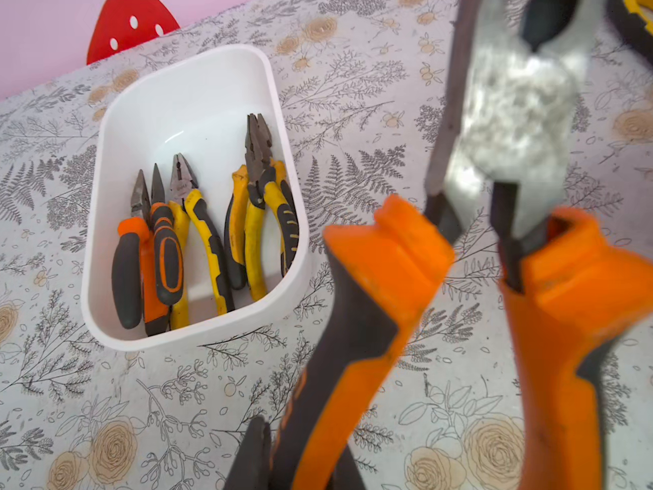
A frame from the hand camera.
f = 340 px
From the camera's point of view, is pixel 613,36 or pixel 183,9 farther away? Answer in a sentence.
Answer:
Of pixel 183,9 and pixel 613,36, the one with the larger depth is pixel 183,9.
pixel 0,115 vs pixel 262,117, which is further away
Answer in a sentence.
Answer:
In terms of distance to the camera, between pixel 0,115 and pixel 262,117 the larger belongs to pixel 0,115.
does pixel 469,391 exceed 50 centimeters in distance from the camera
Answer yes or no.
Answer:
No
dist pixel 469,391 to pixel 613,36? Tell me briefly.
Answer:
The distance separating pixel 469,391 and pixel 613,36 is roughly 30.5 centimeters.
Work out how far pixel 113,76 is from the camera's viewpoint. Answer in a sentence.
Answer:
From where the picture was taken, pixel 113,76 is about 42.9 centimeters away.
